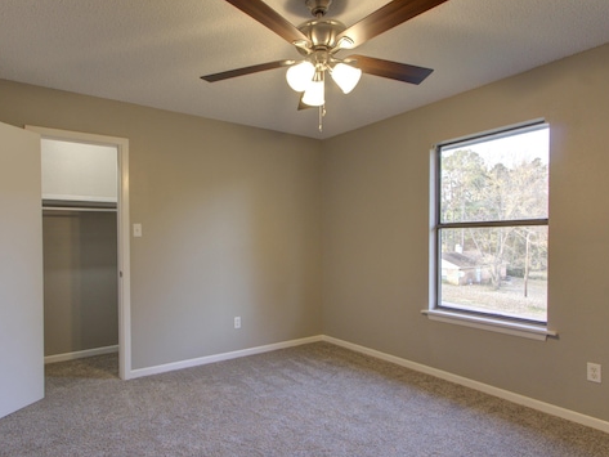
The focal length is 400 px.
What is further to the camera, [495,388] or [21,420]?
[495,388]

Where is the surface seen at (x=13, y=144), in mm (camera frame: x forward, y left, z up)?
(2724, 2100, 603)

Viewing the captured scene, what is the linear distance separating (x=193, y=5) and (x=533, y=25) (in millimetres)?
1923

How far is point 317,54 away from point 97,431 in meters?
2.64

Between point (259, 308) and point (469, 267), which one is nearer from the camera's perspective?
point (469, 267)

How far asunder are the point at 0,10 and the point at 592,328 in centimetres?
400

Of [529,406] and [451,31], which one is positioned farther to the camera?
[529,406]

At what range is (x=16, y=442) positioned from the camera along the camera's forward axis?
7.37 ft

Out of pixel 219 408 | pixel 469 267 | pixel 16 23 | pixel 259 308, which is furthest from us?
pixel 259 308

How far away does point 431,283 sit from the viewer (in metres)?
3.69

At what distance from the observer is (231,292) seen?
4.06m

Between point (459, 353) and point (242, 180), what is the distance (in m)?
2.61

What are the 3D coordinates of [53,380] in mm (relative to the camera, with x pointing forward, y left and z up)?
(3270, 2194, -1326)

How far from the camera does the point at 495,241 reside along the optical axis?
3328mm

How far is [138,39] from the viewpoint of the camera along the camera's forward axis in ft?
7.85

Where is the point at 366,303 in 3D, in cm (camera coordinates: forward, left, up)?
(427, -64, -80)

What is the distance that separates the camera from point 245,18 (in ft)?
7.29

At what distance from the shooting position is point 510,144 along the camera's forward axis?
129 inches

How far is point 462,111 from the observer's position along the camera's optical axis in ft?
11.3

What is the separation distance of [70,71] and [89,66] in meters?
0.20

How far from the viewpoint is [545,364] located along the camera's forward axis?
291cm

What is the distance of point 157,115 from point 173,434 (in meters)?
2.71

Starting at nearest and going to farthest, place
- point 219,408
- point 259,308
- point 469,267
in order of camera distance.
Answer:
point 219,408, point 469,267, point 259,308
